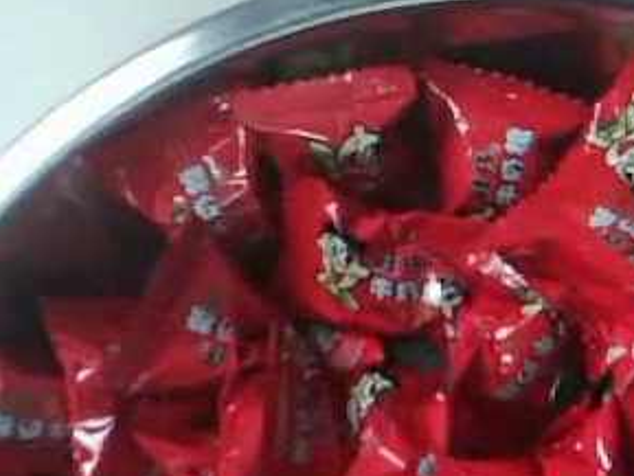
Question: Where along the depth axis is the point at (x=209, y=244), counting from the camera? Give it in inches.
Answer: 7.5

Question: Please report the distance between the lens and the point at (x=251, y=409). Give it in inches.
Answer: 7.0

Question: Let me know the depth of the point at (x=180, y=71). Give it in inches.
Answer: 7.2

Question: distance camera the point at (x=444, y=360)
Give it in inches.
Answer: 7.4

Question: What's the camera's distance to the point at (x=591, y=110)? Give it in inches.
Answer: 7.2

